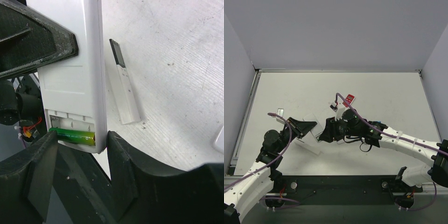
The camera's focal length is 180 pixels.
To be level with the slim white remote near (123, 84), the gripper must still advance 6 in.
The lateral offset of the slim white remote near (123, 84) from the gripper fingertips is 3 in to the right.
